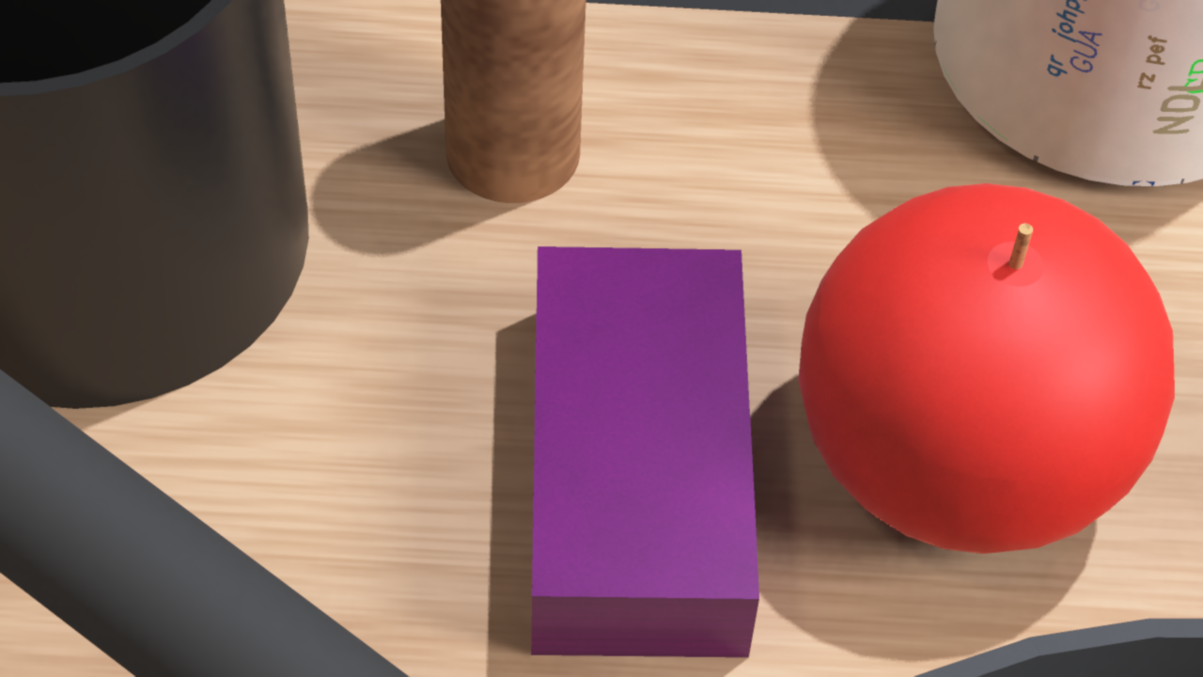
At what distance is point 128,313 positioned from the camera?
444 mm

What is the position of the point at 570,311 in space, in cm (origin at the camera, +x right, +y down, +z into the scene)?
(-0.6, -0.5, 45.6)

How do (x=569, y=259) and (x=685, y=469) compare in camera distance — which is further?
(x=569, y=259)

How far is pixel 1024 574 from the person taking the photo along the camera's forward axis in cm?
45.1

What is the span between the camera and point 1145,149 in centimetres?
49.3

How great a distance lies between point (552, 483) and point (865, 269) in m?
0.07

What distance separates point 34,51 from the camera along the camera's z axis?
19.73 inches

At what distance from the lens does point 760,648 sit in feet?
1.44

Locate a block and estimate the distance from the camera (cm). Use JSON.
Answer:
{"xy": [642, 455], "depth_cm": 43.7}

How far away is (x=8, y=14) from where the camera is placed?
490 millimetres

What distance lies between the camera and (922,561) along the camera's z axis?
45.2 centimetres

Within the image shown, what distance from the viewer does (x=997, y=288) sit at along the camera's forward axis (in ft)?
1.34

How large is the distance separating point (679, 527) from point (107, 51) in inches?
7.00

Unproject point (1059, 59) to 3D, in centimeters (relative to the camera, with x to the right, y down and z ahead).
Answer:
(9.7, -5.9, 48.0)

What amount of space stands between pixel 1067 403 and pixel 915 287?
3.4 centimetres

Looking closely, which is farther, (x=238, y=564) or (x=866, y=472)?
(x=866, y=472)

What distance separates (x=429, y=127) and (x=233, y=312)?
7.5 cm
